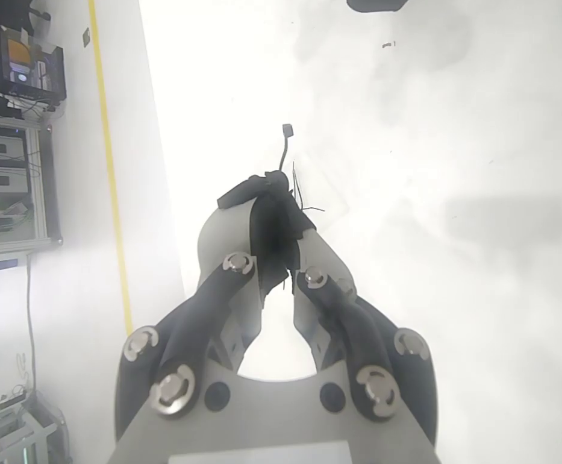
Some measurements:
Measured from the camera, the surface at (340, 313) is 0.08 m away.
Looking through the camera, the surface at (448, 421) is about 0.26 m away.
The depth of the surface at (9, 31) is 1.98 m.
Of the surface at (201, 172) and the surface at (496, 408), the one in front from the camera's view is the surface at (496, 408).
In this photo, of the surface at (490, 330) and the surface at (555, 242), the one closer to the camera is the surface at (555, 242).
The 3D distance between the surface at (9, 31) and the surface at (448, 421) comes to 3.41 m.
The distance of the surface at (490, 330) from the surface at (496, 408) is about 0.06 m.
